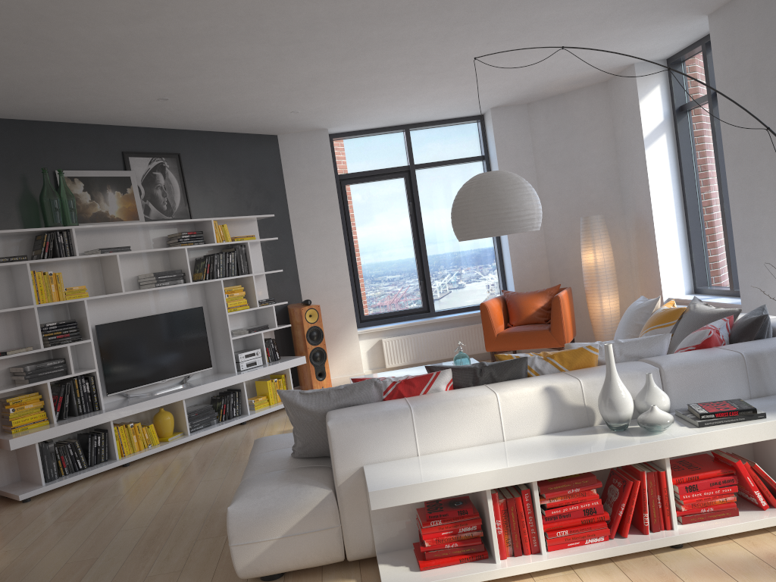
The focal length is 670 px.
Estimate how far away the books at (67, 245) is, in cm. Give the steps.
Endpoints: (63, 230), (69, 256)
Physical size ≈ 22.4 cm
Size in the image = √((69 − 63)² + (256 − 230)²) = 27 px
Distance = focal length × physical size / size in the image = 670 × 22.4 / 27 = 555.9 cm
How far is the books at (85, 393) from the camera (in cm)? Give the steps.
Endpoints: (83, 375), (89, 412)
Physical size ≈ 31.9 cm
Size in the image = √((89 − 83)² + (412 − 375)²) = 37 px
Distance = focal length × physical size / size in the image = 670 × 31.9 / 37 = 577.6 cm
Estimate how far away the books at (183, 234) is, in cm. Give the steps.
Endpoints: (167, 235), (203, 233)
Physical size ≈ 35.3 cm
Size in the image = √((203 − 167)² + (235 − 233)²) = 36 px
Distance = focal length × physical size / size in the image = 670 × 35.3 / 36 = 657.0 cm
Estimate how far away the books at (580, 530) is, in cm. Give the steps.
Endpoints: (544, 534), (607, 526)
Physical size ≈ 28.3 cm
Size in the image = √((607 − 544)² + (534 − 526)²) = 64 px
Distance = focal length × physical size / size in the image = 670 × 28.3 / 64 = 296.3 cm
